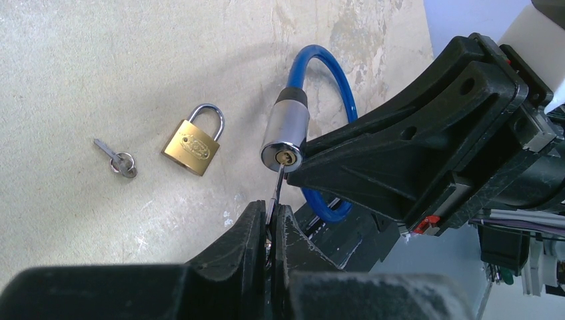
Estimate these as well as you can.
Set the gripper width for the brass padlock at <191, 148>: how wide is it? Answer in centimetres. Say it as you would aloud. four centimetres
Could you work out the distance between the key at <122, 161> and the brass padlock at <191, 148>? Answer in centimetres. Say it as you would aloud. five centimetres
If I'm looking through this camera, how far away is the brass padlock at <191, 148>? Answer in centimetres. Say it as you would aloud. twenty-two centimetres
